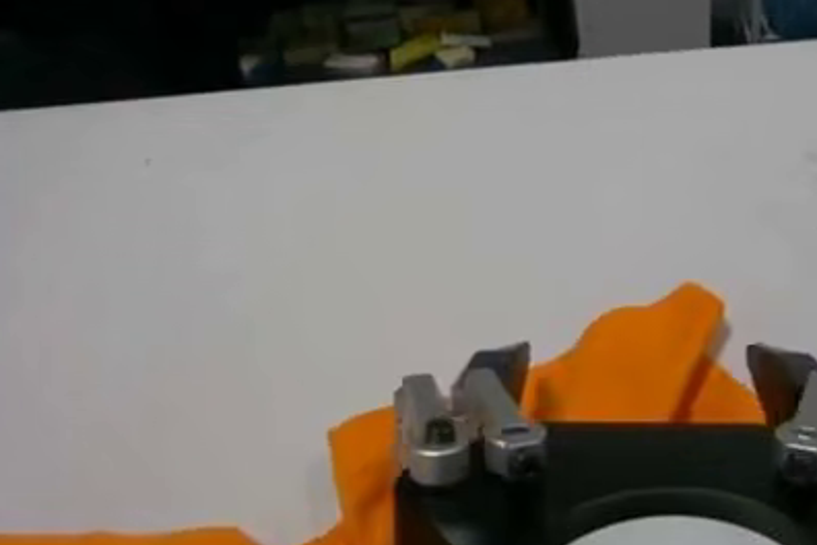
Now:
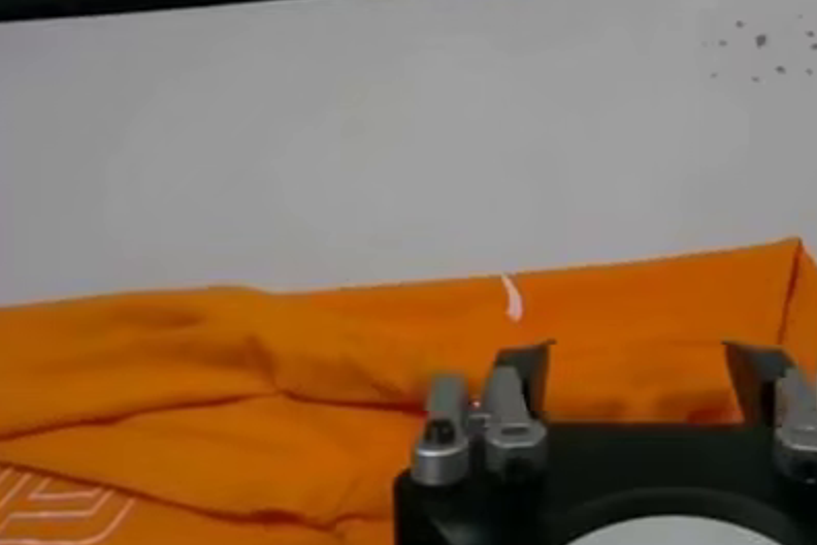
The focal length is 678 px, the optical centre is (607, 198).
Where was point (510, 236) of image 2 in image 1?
out of view
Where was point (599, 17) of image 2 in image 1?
[622, 161]
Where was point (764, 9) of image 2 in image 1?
out of view
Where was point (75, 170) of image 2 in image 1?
out of view
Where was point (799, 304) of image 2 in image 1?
out of view
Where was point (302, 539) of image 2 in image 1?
out of view
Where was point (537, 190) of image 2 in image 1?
out of view
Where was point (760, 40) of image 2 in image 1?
out of view
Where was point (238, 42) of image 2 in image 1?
out of view
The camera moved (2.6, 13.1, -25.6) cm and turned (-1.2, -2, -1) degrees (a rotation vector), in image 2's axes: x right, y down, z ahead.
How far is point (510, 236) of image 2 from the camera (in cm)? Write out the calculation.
In image 1: out of view, so can't triangulate
Depth ≈ 40.3 cm
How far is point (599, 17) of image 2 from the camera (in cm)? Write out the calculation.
In image 1: (622, 161)
Lens distortion: small
Corrected for the turn = (622, 161) rotated by (1.2, 2, 1) degrees = (647, 147)
Parallax in y = 147 - 17 = 130 px
Pixels from centre = 147 - 198 = -51 px
Depth = (focal length · move down - pixels from centre · move ahead) / parallax = (678 · 13.1 - (-51) · (-25.6)) / 130 = (8881.8 - 1305.6) / 130 = 7576.2 / 130 = 58.3 cm
